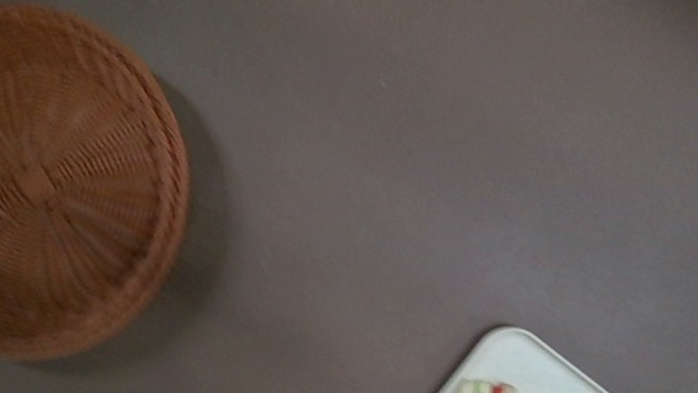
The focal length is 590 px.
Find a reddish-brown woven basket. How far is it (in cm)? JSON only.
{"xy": [23, 181], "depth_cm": 52.1}
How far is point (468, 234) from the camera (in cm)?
53.3
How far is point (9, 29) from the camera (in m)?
0.486
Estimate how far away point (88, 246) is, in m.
0.525
